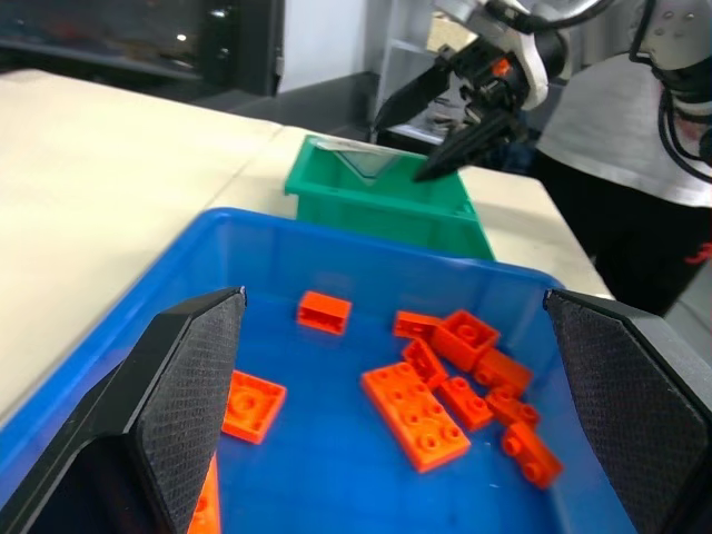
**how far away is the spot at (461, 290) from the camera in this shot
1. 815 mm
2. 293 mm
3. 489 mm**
2.

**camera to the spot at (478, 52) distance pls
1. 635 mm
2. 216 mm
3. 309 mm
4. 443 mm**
3.

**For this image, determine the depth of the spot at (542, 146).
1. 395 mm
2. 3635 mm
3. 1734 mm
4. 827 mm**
4.

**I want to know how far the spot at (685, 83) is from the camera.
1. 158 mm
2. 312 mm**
2.

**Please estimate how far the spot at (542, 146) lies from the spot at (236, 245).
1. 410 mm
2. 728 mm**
2.

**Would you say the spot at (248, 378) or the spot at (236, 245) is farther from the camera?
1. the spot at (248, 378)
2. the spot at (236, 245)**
2.

